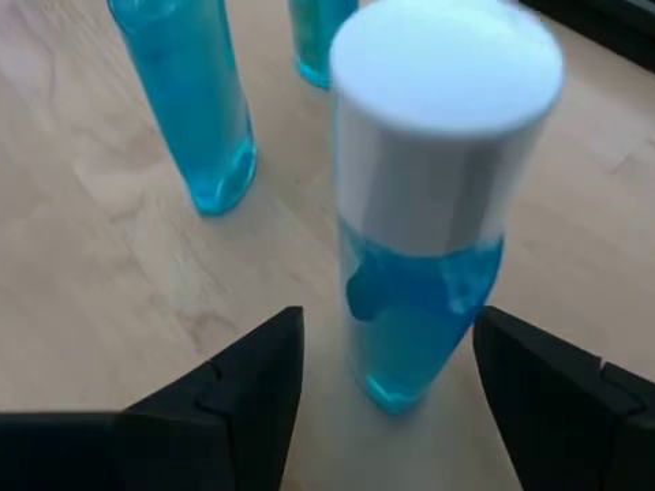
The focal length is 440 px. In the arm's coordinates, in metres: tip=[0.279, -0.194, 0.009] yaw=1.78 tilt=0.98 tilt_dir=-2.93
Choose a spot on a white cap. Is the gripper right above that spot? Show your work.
White cap: at (448, 68)
Spot straight below the gripper: (388, 320)
Offset right in the picture: about 0.001 m
Offset up in the picture: about -0.006 m (measured in the arm's xy plane; from this camera angle, the point appears above the landing spot)
Picture right, in the arm's axes = (cos(yaw), sin(yaw)) = (cos(1.78), sin(1.78)) = (-0.208, 0.978)
Picture up, in the arm's axes = (-sin(yaw), cos(yaw)) = (-0.978, -0.208)
Move = offset right * picture right + offset up * picture up = 0.001 * (-0.208, 0.978) + (-0.006) * (-0.978, -0.208) = (0.006, 0.002) m
Target = tip + move = (0.279, -0.194) + (0.006, 0.002) = (0.285, -0.192) m
Distance to move = sqrt(0.006^2 + 0.002^2) = 0.006 m
Lined up (within 0.02 m)? 0.006 < 0.02, so yes
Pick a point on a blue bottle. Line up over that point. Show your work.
Blue bottle: at (175, 29)
Spot straight below the gripper: (388, 320)
Offset right in the picture: about -0.047 m
Offset up in the picture: about 0.045 m
Picture right, in the arm's axes = (cos(yaw), sin(yaw)) = (cos(1.78), sin(1.78)) = (-0.208, 0.978)
Picture up, in the arm's axes = (-sin(yaw), cos(yaw)) = (-0.978, -0.208)
Move = offset right * picture right + offset up * picture up = -0.047 * (-0.208, 0.978) + 0.045 * (-0.978, -0.208) = (-0.034, -0.055) m
Target = tip + move = (0.279, -0.194) + (-0.034, -0.055) = (0.245, -0.249) m
Distance to move = sqrt((-0.034)^2 + (-0.055)^2) = 0.065 m
Lined up to begin with (within 0.02 m)? 0.065 >= 0.02, so no
